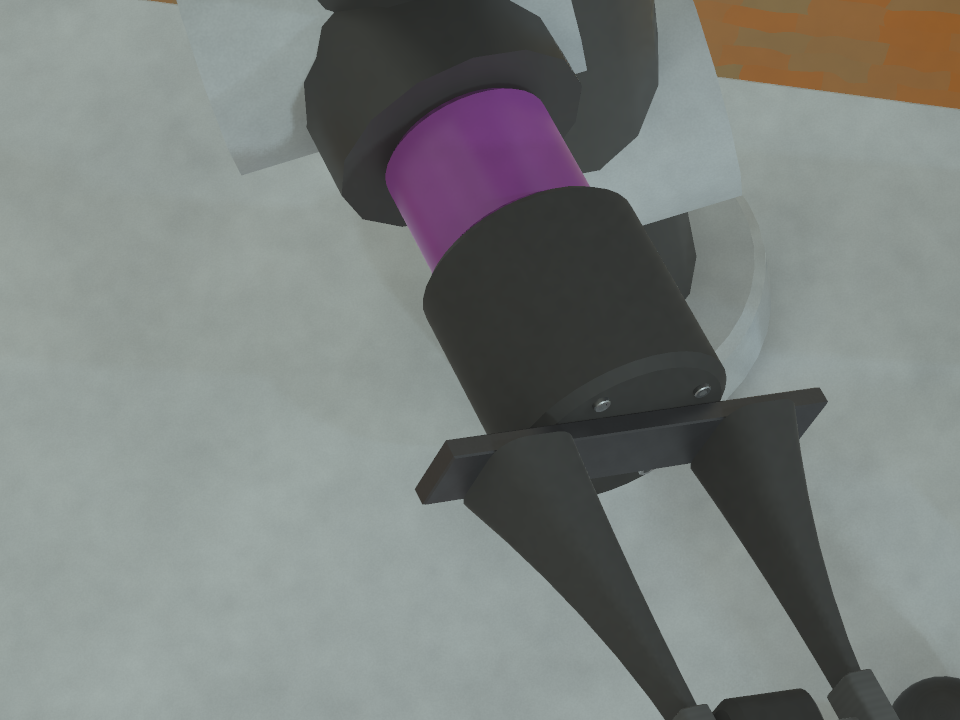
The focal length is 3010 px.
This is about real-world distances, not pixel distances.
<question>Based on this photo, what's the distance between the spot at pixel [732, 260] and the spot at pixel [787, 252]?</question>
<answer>4.7 cm</answer>
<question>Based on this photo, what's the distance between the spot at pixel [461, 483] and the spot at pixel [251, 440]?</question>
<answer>44.3 cm</answer>
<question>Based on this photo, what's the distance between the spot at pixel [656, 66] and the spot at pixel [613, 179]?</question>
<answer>4.9 cm</answer>
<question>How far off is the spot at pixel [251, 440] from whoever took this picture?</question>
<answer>122.3 cm</answer>
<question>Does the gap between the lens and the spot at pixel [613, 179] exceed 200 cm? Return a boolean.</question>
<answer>False</answer>
